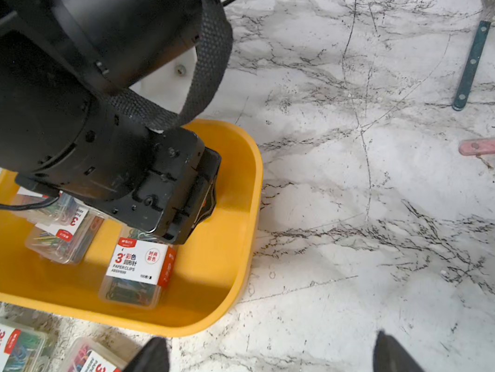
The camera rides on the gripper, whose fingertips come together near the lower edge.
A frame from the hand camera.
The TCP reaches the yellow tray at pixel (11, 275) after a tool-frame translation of 23.7 centimeters left, 11.1 centimeters down and 15.2 centimeters forward.
